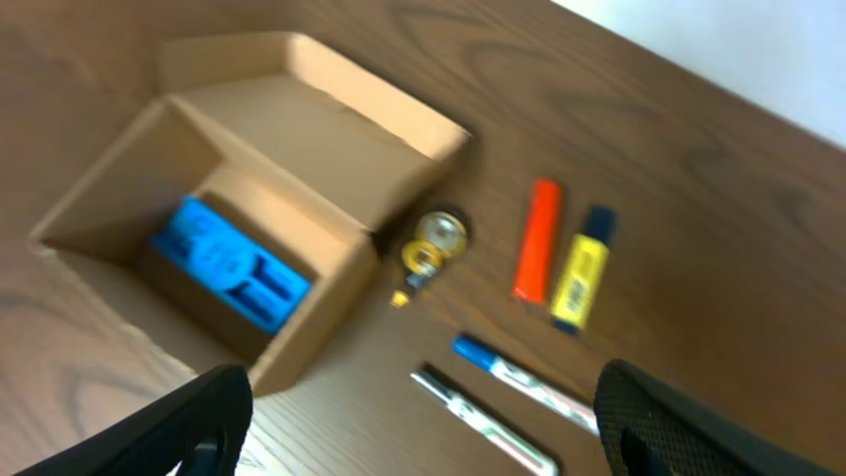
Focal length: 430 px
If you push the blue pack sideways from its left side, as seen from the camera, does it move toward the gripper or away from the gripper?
Toward the gripper
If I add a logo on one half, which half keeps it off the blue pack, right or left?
Right
